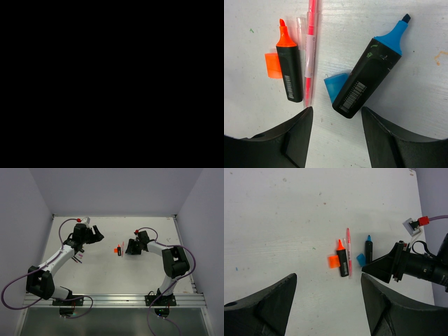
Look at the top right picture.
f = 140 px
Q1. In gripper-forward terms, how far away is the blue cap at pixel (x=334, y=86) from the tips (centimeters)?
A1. 0.9 cm.

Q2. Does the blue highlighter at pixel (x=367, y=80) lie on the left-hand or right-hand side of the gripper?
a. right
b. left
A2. a

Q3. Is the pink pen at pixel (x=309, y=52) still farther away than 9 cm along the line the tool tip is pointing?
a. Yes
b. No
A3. b

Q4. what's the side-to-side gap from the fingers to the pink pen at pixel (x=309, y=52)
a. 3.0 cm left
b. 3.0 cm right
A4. a

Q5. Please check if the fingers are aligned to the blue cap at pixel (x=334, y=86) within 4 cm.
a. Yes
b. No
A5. a

